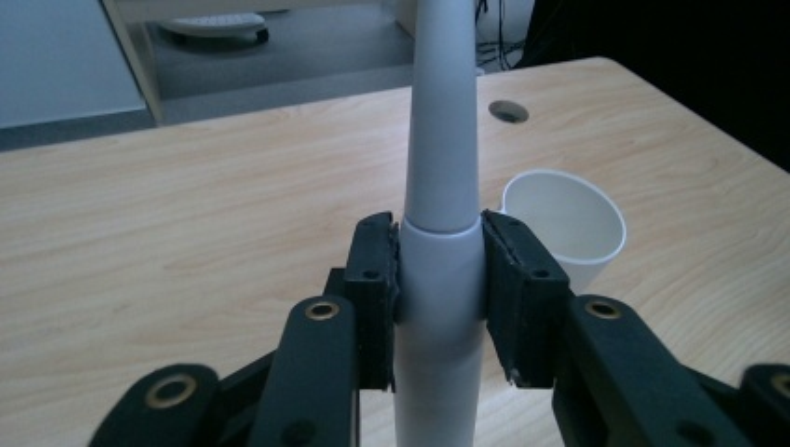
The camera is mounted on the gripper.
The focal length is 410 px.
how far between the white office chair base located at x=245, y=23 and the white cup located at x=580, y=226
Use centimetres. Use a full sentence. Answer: The white office chair base located at x=245, y=23 and the white cup located at x=580, y=226 sit about 181.7 centimeters from each other.
